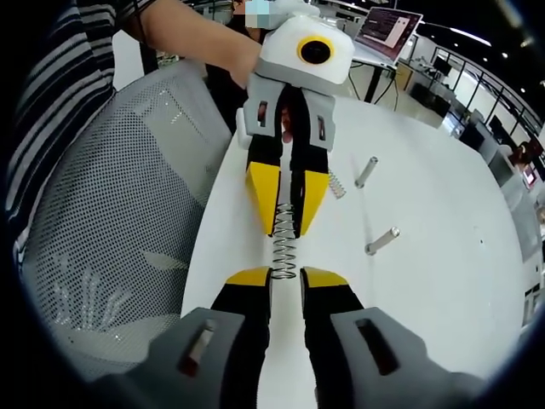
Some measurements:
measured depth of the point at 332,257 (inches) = 7.9
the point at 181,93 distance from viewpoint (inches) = 8.1
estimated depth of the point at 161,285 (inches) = 6.1
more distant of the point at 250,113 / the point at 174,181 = point at 174,181
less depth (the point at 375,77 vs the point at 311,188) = point at 311,188
